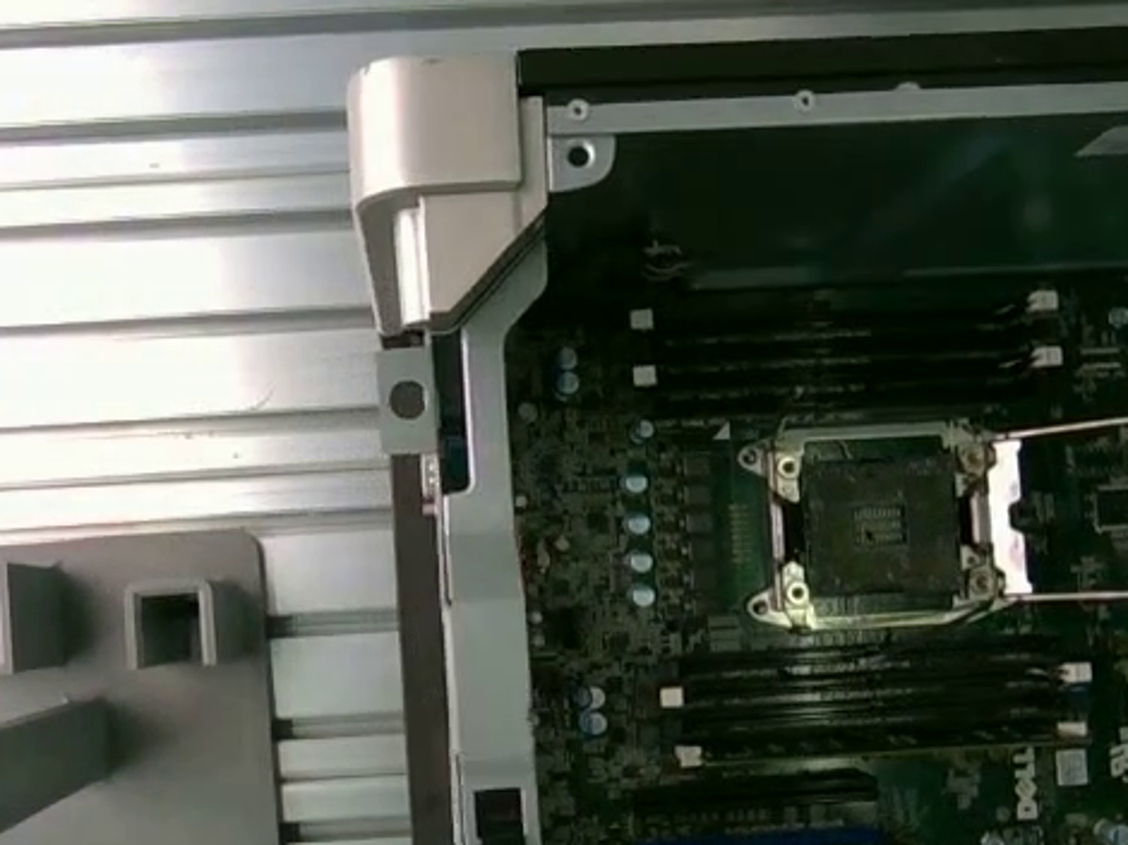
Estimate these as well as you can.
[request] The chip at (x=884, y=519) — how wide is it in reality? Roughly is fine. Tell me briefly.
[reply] That'd be about 6 cm.
